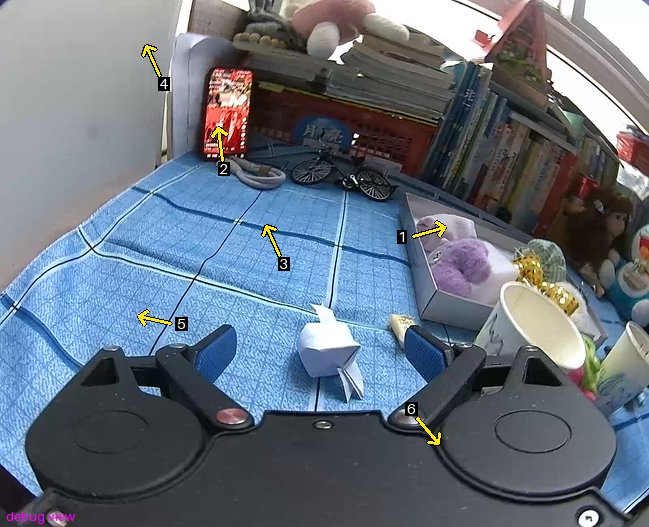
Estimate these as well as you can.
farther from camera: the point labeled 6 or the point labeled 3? point labeled 3
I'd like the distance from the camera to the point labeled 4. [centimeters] 23.2
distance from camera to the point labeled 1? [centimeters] 32.9
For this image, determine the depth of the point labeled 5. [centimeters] 18.1
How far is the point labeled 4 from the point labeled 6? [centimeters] 39.2
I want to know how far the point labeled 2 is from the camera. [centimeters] 43.6
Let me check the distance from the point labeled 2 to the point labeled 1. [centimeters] 36.8
